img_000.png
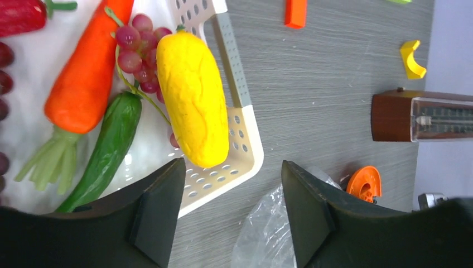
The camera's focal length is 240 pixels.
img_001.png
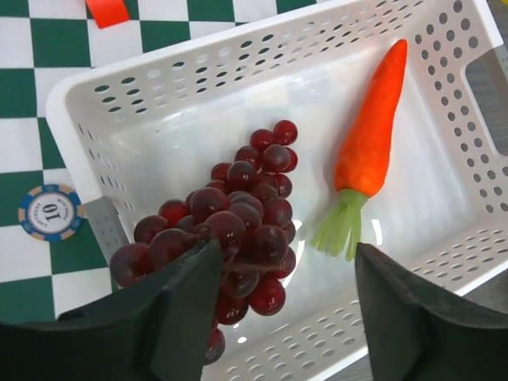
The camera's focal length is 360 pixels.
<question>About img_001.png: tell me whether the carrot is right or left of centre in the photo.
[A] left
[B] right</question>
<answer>B</answer>
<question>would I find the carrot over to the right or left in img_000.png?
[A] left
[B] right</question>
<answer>A</answer>
